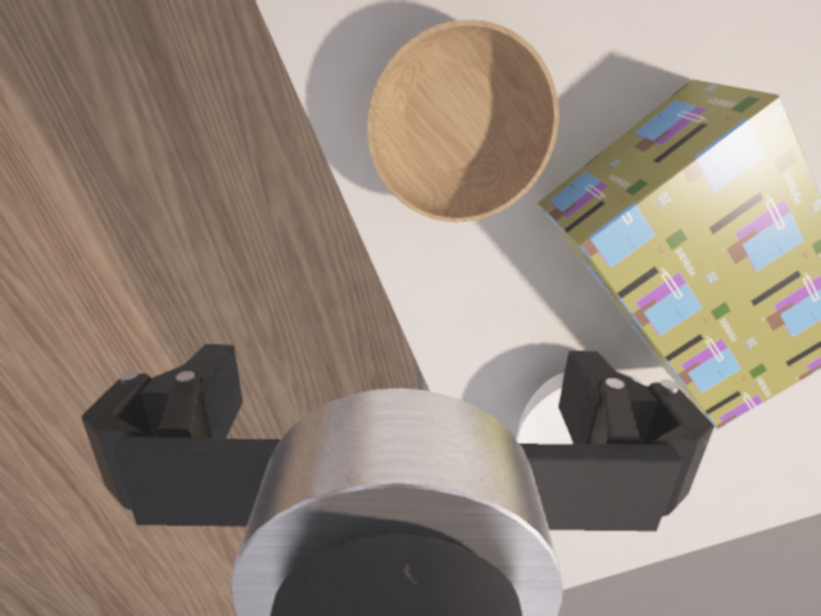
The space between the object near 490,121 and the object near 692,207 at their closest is 1.0 inches.
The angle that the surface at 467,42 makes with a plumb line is 42°.
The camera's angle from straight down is 30°.
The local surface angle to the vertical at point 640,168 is 0°.
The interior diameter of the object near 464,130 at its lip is 3.3 inches.
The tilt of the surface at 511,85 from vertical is 50°.
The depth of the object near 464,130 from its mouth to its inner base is 1.1 inches.
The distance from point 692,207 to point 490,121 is 4.1 inches.
